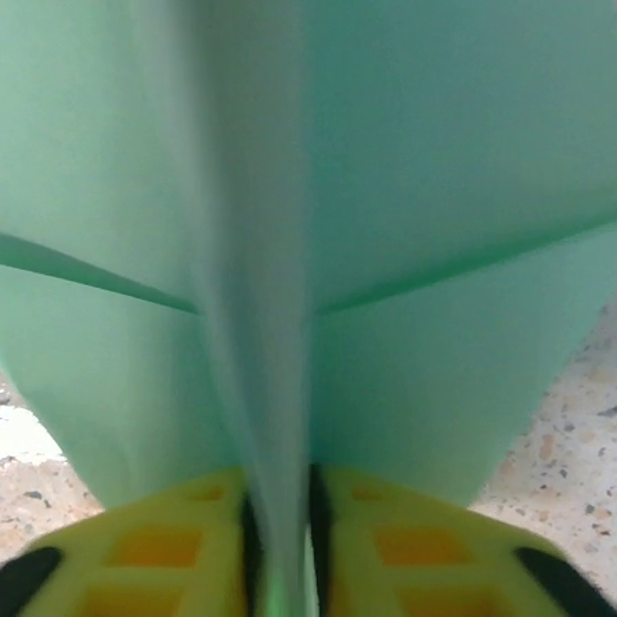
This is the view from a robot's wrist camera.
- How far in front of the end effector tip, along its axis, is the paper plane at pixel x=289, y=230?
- About 0.6 centimetres.
